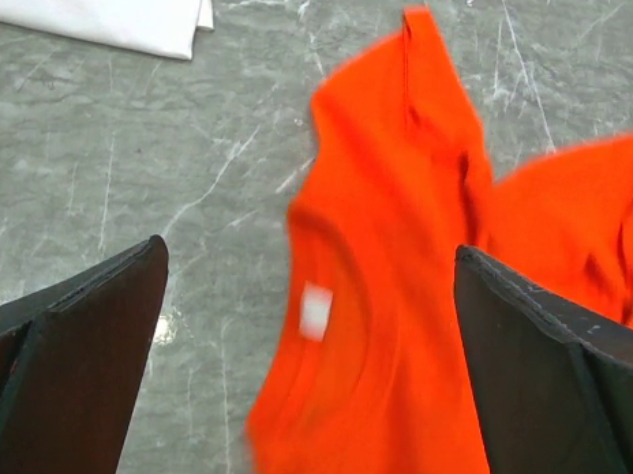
**Please report the left/right offset of the orange cloth at (363,428) from the gripper. (in inches) Reply in plain English.**
Looks like 1.1 inches to the right.

**Can you tell how far the orange cloth at (363,428) is from the camera (inches)? Reply in plain English.**
14.3 inches or so.

